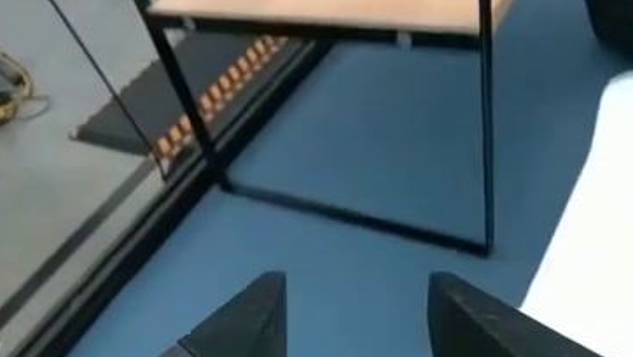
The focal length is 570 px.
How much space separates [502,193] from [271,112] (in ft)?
0.69

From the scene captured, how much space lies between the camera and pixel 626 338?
0.27 meters

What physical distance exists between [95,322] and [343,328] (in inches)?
6.52

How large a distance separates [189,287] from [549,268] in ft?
0.73

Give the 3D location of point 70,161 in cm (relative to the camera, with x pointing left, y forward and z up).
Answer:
(92.7, 211.8, 6.1)

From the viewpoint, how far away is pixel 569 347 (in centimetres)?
7.2

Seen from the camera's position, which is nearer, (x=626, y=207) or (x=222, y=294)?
(x=626, y=207)

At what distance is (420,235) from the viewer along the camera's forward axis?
0.36 meters

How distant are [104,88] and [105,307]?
2.32 m

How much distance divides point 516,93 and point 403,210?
14.6cm

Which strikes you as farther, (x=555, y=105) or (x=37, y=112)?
(x=37, y=112)

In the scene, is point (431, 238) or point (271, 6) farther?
point (431, 238)

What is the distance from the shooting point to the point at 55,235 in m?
1.81

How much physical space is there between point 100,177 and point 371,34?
1.90 m

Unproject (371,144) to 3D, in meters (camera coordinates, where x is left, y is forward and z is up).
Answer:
(-0.042, 0.438, 0.026)

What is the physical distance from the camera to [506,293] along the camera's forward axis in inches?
12.49

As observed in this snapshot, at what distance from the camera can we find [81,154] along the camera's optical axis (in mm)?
2134

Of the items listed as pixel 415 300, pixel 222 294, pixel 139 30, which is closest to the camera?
pixel 415 300

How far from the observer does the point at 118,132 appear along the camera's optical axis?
219.0cm

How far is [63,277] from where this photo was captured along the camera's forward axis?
5.428ft

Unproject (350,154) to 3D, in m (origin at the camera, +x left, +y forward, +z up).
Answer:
(-0.026, 0.434, 0.017)

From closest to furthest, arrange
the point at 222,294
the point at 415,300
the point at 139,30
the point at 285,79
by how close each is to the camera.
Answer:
1. the point at 415,300
2. the point at 222,294
3. the point at 285,79
4. the point at 139,30

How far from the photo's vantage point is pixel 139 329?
1.158 feet
